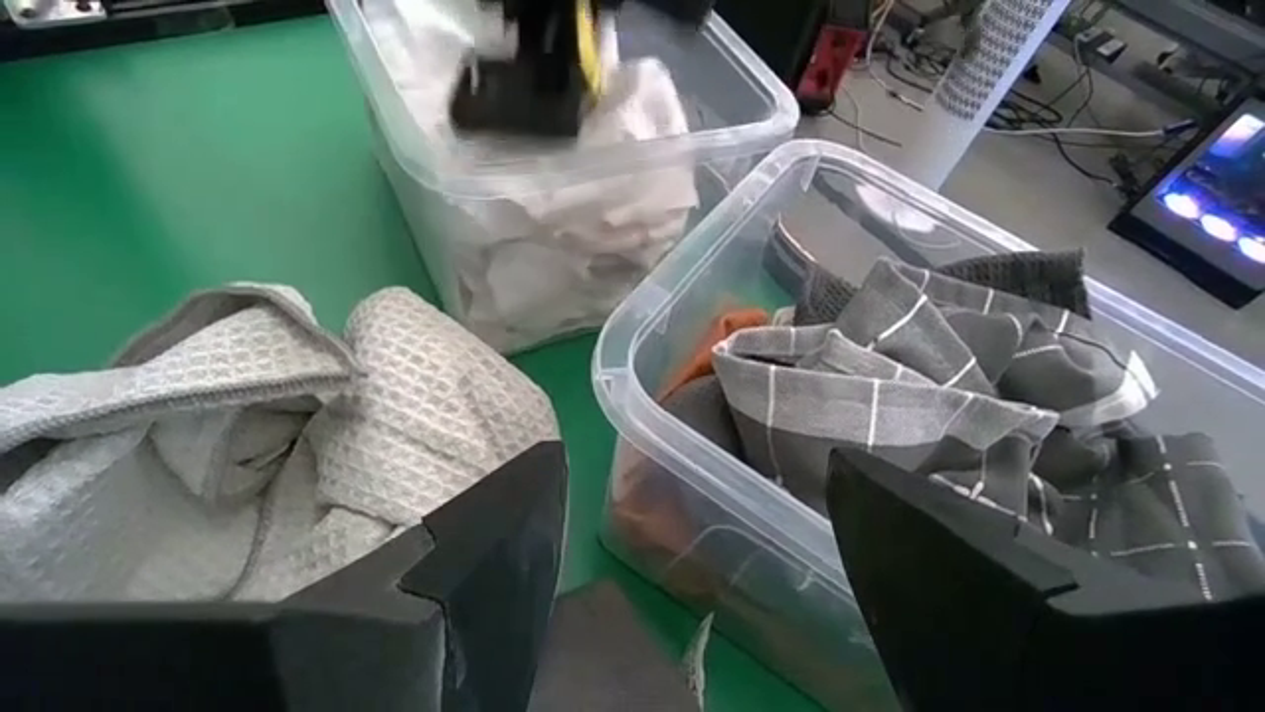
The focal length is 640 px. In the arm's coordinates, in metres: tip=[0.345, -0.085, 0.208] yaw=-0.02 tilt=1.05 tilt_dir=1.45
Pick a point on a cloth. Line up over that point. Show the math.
Cloth: pixel (218, 465)
Going straight down, the gripper lands: below the picture
Gap right in the picture ≈ -0.160 m
Gap up in the picture ≈ 0.077 m
Picture right, in the arm's axes = (cos(yaw), sin(yaw)) = (cos(-0.02), sin(-0.02)) = (1.000, -0.020)
Picture up, in the arm's axes = (-sin(yaw), cos(yaw)) = (0.020, 1.000)
Move = gap right × picture right + gap up × picture up = -0.160 × (1.000, -0.020) + 0.077 × (0.020, 1.000) = (-0.158, 0.080) m
Target = tip + move = (0.345, -0.085) + (-0.158, 0.080) = (0.187, -0.005) m
Distance to move = √((-0.158)² + 0.080²) = 0.177 m
Lined up already (within 0.02 m)? 0.177 ≥ 0.02, so no
